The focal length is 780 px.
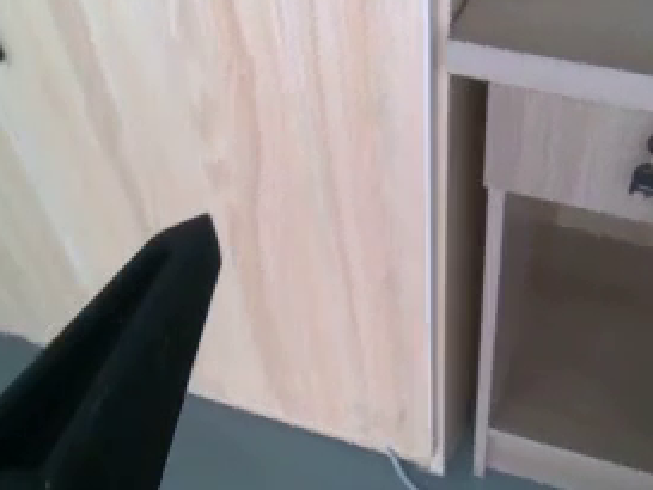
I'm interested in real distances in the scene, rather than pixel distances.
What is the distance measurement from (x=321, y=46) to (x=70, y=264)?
1.672 ft

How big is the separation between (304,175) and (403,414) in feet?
1.215

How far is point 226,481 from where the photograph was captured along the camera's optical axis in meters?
1.106

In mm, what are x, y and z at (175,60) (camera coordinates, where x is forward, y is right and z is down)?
(687, -122, -152)

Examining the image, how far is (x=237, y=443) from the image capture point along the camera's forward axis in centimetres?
114.0

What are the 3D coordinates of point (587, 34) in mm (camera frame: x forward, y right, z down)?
(563, 191, -155)

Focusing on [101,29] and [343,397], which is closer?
[101,29]

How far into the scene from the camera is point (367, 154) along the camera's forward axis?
67.3 cm

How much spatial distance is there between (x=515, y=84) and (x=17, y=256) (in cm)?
69.8

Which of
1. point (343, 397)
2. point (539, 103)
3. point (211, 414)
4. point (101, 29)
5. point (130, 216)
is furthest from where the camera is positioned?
point (211, 414)

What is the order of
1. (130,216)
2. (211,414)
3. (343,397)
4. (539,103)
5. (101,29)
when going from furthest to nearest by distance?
(211,414), (343,397), (130,216), (101,29), (539,103)

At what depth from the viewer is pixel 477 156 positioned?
0.723 m

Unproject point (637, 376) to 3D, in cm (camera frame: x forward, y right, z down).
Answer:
(100.9, 41.6, 17.7)

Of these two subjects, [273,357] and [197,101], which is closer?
[197,101]

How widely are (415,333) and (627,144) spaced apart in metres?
0.330

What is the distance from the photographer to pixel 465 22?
581 mm

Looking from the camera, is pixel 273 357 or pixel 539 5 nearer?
pixel 539 5

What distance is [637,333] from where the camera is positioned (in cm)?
105.1

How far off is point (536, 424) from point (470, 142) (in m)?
0.456

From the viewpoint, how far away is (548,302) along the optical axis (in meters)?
1.096

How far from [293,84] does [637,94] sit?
0.890 ft

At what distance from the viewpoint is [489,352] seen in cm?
85.3

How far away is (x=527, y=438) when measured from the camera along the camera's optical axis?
976 millimetres
